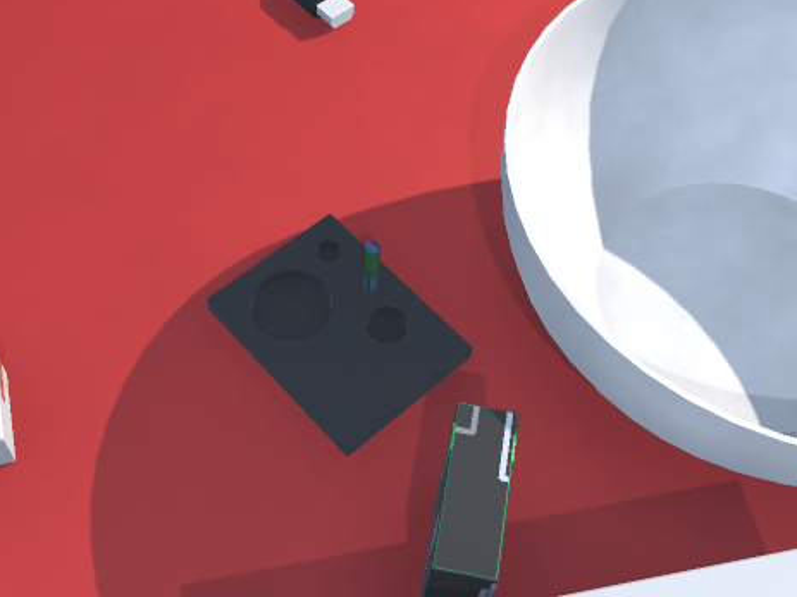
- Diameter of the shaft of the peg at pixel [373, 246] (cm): 0.6 cm
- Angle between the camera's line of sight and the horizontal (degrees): 58 deg
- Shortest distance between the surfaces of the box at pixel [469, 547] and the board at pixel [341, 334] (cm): 3.2 cm
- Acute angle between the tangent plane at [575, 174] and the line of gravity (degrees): 43 deg
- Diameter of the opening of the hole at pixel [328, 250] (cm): 1.0 cm
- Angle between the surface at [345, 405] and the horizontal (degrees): 0 deg
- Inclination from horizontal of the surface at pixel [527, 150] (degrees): 67 deg
